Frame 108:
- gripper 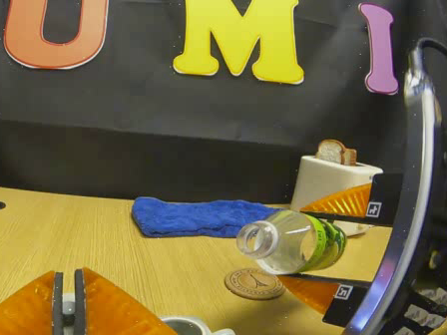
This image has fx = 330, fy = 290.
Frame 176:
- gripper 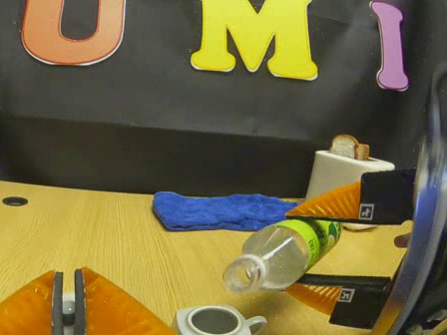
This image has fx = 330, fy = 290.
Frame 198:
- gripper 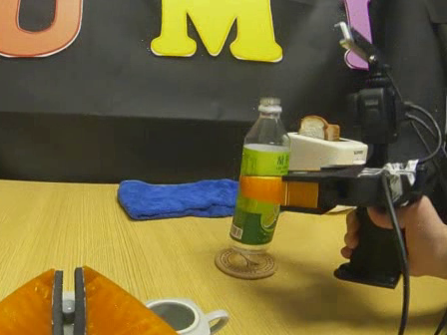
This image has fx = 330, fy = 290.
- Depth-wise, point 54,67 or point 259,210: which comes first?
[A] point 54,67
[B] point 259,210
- [B]
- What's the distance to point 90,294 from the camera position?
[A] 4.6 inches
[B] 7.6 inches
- [A]
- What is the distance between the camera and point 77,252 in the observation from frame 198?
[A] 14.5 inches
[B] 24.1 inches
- [A]
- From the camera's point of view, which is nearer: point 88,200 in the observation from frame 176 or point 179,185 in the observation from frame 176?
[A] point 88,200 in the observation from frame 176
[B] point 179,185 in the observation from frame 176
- [A]
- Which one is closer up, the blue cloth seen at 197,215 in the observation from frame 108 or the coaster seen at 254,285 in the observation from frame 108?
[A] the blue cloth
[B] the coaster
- [B]
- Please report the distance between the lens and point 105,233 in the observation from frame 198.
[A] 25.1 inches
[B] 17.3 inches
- [B]
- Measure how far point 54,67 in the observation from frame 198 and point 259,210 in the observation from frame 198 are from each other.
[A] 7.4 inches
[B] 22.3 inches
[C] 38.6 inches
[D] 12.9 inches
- [B]
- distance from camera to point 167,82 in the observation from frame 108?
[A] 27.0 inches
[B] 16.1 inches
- [A]
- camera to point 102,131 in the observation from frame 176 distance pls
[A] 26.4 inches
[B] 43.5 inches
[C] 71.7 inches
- [A]
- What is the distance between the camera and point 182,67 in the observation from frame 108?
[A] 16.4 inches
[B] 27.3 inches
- [B]
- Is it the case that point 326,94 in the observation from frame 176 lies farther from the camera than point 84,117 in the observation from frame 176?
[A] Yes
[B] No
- [A]
